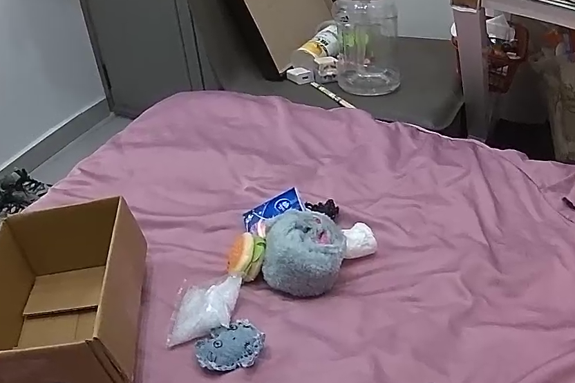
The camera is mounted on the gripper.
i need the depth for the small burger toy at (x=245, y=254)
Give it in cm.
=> 54.0 cm
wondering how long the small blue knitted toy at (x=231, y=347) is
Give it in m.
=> 0.067 m
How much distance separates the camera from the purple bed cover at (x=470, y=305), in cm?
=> 48.1 cm
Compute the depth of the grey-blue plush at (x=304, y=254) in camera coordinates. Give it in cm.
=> 49.5 cm
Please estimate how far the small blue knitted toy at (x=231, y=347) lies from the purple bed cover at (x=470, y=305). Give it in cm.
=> 24.0 cm
